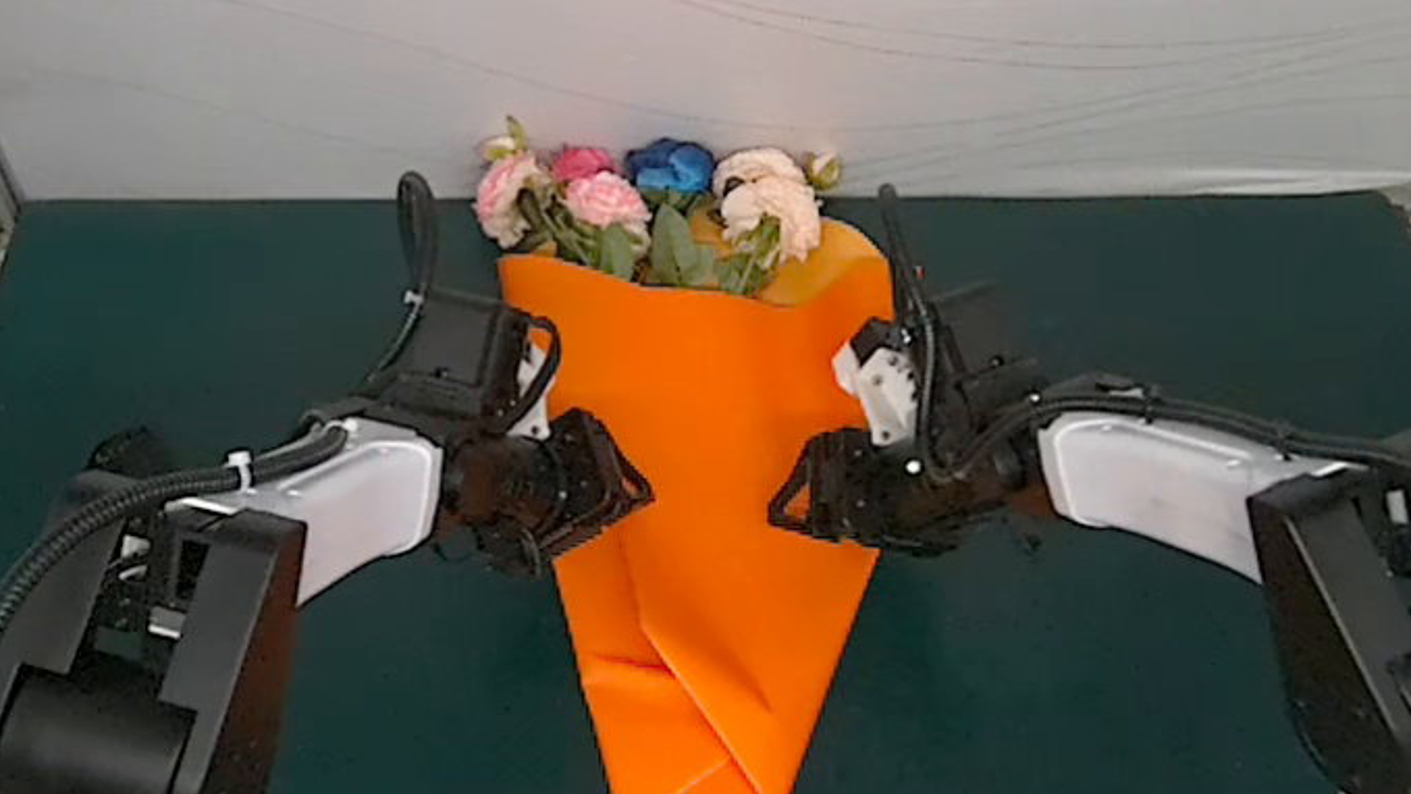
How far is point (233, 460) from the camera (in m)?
0.59
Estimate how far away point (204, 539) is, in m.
0.58
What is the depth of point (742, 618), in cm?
99.1
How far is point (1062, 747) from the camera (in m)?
0.93
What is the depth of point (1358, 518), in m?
0.62
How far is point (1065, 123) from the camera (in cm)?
122.4
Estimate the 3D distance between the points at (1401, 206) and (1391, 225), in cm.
3.1
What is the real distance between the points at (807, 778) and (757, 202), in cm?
44.8
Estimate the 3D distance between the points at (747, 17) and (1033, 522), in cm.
51.8
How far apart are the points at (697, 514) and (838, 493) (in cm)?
13.8
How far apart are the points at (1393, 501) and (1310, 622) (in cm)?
8.6
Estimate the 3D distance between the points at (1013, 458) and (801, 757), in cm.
26.3
